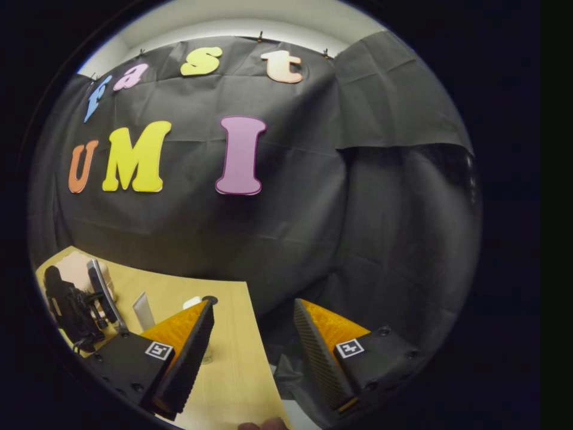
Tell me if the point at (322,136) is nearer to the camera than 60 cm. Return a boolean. False
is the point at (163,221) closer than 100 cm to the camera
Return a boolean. True
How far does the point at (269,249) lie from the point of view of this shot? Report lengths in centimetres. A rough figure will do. 80 cm
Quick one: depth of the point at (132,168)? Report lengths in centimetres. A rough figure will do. 60 cm
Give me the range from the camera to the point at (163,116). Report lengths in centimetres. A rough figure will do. 60 cm
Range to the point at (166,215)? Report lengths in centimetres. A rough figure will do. 66 cm
